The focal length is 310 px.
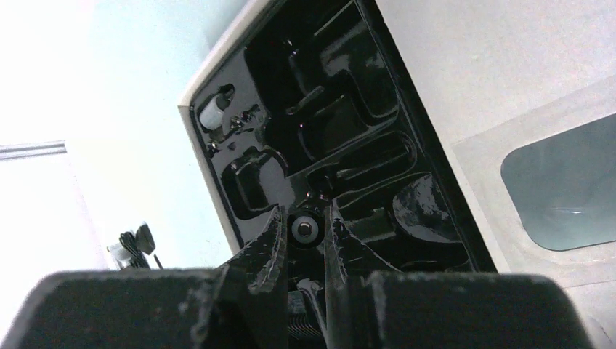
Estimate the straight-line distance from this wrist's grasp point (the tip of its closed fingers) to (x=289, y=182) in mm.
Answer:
84

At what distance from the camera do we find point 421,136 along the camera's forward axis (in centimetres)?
15.6

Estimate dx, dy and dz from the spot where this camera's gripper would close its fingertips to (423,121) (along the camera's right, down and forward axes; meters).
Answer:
(0.056, -0.044, 0.004)

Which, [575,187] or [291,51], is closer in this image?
[575,187]

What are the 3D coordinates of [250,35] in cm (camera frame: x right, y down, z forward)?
(-4.2, -10.0, 22.1)

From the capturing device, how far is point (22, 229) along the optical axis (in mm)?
787

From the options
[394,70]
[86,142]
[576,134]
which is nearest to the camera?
[576,134]

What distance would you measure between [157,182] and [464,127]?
1.586 ft

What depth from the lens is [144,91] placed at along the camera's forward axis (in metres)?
0.47

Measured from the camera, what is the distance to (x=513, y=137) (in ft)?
0.42

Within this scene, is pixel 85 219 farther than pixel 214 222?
Yes

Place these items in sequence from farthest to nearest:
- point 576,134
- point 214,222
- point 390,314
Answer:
point 214,222 → point 576,134 → point 390,314

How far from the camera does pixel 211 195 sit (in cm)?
28.6

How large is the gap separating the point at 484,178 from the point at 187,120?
0.25 meters

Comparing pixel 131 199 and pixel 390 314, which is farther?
pixel 131 199

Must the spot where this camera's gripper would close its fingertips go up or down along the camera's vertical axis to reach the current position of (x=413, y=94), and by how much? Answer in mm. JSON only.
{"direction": "up", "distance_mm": 57}

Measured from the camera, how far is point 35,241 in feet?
2.60

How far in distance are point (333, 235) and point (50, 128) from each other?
996 mm

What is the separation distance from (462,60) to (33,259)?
3.382ft

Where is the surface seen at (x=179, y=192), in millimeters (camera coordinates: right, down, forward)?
(-192, 24, 458)

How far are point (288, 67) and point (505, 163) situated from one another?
0.18 meters

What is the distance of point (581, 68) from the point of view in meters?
0.11

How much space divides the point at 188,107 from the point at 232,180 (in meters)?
0.08

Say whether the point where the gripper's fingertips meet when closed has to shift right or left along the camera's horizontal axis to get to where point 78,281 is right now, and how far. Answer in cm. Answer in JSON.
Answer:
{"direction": "left", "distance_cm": 2.5}

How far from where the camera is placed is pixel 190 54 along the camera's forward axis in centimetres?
37.1

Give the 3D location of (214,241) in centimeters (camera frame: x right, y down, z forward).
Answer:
(-12.8, 8.8, 41.7)

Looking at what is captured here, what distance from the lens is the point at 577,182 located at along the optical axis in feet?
0.39
